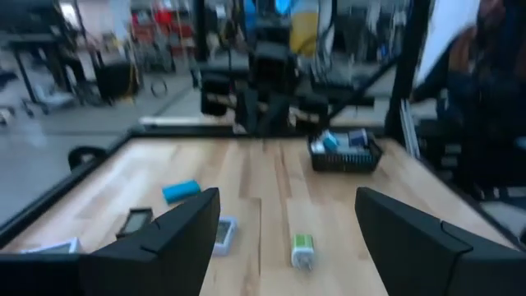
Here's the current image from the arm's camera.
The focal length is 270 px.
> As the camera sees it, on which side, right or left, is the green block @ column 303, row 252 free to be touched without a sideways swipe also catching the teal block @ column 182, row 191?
right
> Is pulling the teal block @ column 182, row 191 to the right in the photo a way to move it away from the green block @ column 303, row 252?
no
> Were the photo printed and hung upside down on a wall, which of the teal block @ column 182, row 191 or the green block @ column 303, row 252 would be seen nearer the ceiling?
the green block
